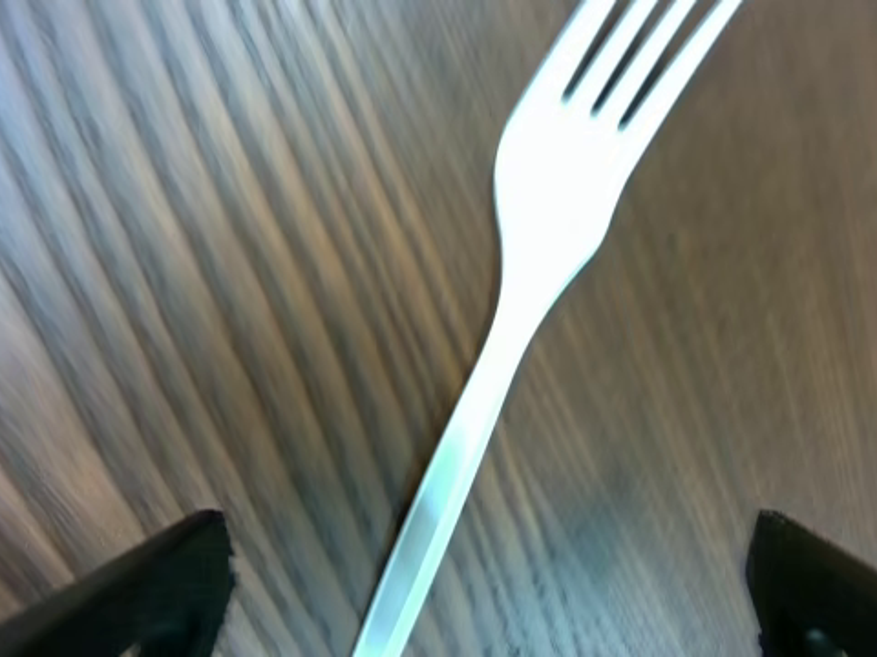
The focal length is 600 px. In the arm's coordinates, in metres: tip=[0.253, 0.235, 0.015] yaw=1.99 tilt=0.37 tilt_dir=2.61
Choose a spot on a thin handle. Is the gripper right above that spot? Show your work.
Thin handle: at (432, 519)
Going straight down, the gripper lands at: (444, 458)
Offset right in the image: about -0.003 m
Offset up in the image: about -0.014 m
Image right, in the arm's axes = (cos(yaw), sin(yaw)) = (cos(1.99), sin(1.99)) = (-0.407, 0.913)
Image up, in the arm's axes = (-sin(yaw), cos(yaw)) = (-0.913, -0.407)
Move = offset right * image right + offset up * image up = -0.003 * (-0.407, 0.913) + (-0.014) * (-0.913, -0.407) = (0.014, 0.003) m
Goal = tip + move = (0.253, 0.235) + (0.014, 0.003) = (0.267, 0.238) m
Length of the move = sqrt(0.014^2 + 0.003^2) = 0.014 m
Lined up (within 0.02 m)? 0.014 < 0.02, so yes
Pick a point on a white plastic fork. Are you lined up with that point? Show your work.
White plastic fork: at (570, 152)
Going straight down, the gripper lands at: (444, 458)
Offset right in the image: about 0.026 m
Offset up in the image: about 0.062 m
Image right, in the arm's axes = (cos(yaw), sin(yaw)) = (cos(1.99), sin(1.99)) = (-0.407, 0.913)
Image up, in the arm's axes = (-sin(yaw), cos(yaw)) = (-0.913, -0.407)
Move = offset right * image right + offset up * image up = 0.026 * (-0.407, 0.913) + 0.062 * (-0.913, -0.407) = (-0.067, -0.001) m
Goal = tip + move = (0.253, 0.235) + (-0.067, -0.001) = (0.186, 0.234) m
Length of the move = sqrt((-0.067)^2 + (-0.001)^2) = 0.067 m
Lined up (within 0.02 m)? 0.067 >= 0.02, so no
